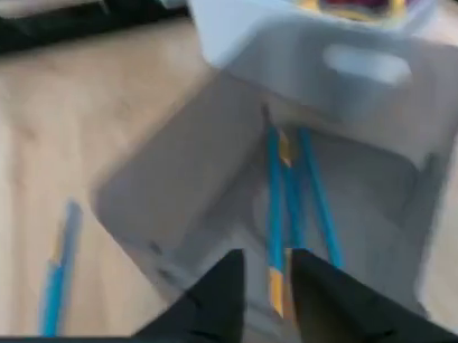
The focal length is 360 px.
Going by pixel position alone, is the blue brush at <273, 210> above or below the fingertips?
Above.

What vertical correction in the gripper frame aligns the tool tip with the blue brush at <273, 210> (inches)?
1.4 in down.

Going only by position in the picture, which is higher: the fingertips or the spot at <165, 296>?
The fingertips.

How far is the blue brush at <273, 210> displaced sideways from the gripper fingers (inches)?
0.7 in to the right.

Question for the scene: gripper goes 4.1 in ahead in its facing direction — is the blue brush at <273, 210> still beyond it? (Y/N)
Y.

